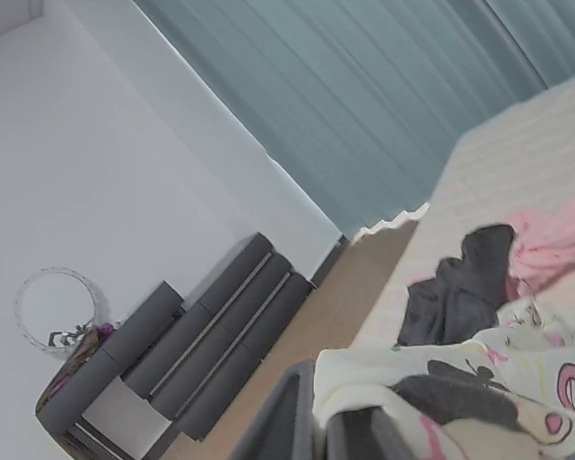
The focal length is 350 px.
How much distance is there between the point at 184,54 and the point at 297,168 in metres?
1.137

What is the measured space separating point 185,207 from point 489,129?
6.449 feet

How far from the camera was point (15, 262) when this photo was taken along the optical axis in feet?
5.988

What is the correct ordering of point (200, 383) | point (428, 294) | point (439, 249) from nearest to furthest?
1. point (428, 294)
2. point (439, 249)
3. point (200, 383)

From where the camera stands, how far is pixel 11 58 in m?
1.969

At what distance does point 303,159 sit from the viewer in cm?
229.7

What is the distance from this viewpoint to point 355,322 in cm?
174.0

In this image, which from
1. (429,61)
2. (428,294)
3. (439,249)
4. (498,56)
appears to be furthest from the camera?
(429,61)

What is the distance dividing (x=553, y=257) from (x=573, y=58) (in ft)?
3.643

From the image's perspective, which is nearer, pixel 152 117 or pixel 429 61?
pixel 429 61

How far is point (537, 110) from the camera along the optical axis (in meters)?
0.908

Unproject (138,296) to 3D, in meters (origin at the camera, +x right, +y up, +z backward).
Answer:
(-0.943, -0.432, -2.163)

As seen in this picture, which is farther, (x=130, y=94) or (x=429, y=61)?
(x=130, y=94)

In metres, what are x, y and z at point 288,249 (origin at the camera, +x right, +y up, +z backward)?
(0.007, -0.133, -2.370)

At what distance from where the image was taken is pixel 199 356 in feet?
6.297

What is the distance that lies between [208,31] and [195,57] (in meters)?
0.267

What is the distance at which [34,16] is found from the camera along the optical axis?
2074 millimetres

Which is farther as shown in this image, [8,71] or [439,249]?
[8,71]

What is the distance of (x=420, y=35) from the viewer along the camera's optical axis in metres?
1.300

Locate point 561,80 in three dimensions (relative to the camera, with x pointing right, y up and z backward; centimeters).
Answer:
(108.8, 56.2, -107.3)

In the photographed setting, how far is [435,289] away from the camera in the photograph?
0.563 metres

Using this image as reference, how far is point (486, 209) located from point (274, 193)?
5.663 ft

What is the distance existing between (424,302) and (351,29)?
1.386m
